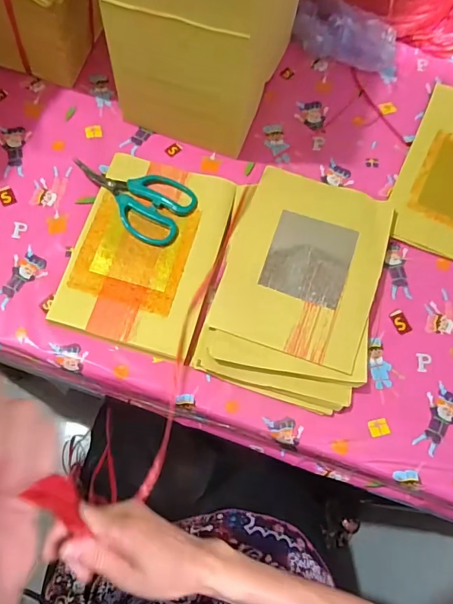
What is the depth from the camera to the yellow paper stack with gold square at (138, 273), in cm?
51.7
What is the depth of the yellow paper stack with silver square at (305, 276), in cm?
50.1
